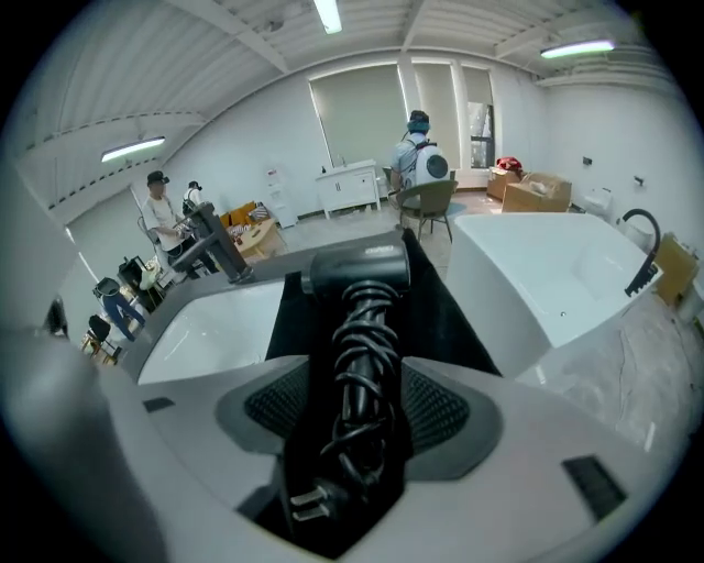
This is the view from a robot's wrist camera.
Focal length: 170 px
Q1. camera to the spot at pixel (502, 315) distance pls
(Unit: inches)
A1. 17.3 in.

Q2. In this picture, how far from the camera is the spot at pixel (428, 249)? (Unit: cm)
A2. 160.1 cm.

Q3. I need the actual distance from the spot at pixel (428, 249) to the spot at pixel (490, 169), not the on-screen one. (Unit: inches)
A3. 97.9 in.

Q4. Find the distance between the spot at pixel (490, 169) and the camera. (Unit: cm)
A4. 217.9 cm.

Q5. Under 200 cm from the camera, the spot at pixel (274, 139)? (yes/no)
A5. No.

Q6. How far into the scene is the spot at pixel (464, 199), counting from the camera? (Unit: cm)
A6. 252.5 cm.

